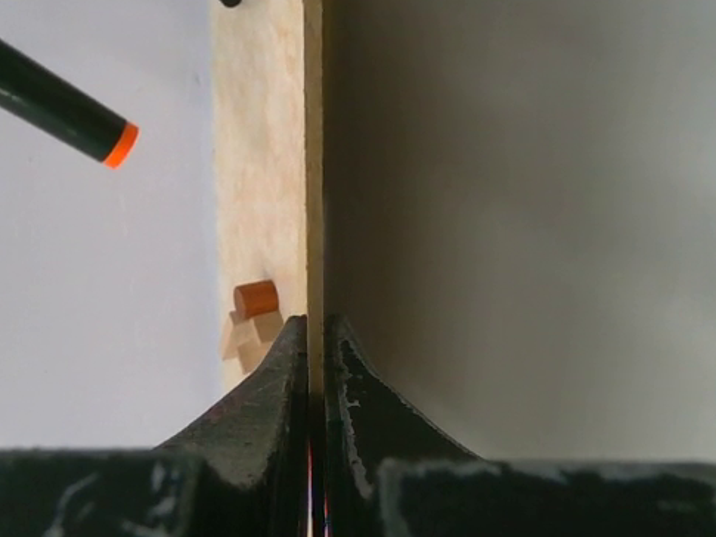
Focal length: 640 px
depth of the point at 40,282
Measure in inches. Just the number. 24.6
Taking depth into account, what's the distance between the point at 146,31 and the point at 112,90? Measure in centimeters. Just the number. 6.3
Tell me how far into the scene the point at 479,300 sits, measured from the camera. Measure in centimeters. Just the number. 28.9
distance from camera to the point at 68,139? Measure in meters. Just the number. 0.383
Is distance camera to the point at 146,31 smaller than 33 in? yep
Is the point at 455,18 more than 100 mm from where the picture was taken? yep
